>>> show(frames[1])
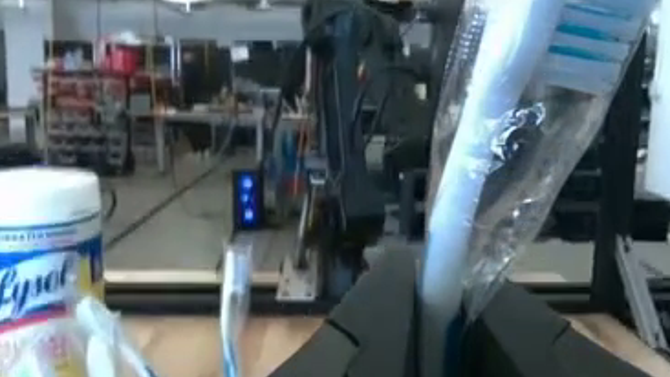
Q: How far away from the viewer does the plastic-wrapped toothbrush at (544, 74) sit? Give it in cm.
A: 7.3 cm
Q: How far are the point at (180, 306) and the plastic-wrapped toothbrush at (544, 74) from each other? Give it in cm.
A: 54.3 cm
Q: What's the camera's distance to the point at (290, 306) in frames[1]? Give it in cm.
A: 57.6 cm
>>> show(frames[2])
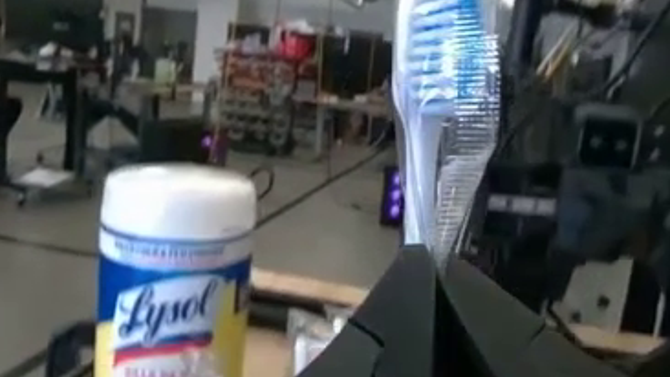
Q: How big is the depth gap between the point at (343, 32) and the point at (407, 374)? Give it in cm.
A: 498.7 cm
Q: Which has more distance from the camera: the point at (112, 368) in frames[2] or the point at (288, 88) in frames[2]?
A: The point at (288, 88) in frames[2]
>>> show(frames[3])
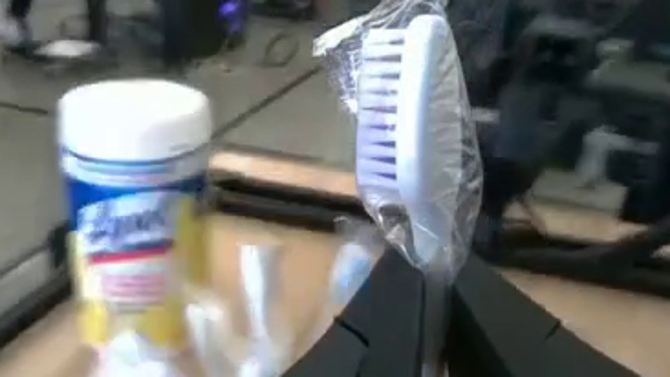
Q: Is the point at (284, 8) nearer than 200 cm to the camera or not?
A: No
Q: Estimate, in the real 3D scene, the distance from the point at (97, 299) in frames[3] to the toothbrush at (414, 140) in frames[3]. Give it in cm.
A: 43.1 cm
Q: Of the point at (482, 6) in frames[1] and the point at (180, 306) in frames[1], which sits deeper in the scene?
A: The point at (180, 306) in frames[1]
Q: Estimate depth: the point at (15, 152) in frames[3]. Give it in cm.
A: 300.7 cm
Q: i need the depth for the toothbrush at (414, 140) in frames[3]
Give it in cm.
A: 9.4 cm
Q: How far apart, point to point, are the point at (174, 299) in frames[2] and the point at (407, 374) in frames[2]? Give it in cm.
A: 35.7 cm
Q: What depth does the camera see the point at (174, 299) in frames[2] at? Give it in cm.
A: 39.8 cm
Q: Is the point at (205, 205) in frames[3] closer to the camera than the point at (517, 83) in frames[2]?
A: Yes
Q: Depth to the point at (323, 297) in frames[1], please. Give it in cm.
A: 59.4 cm
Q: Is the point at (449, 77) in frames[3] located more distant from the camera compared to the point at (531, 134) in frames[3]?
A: No
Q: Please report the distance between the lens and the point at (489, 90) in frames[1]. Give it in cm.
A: 7.4 cm
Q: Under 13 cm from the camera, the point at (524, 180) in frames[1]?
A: Yes
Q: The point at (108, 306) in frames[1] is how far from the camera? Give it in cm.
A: 57.0 cm
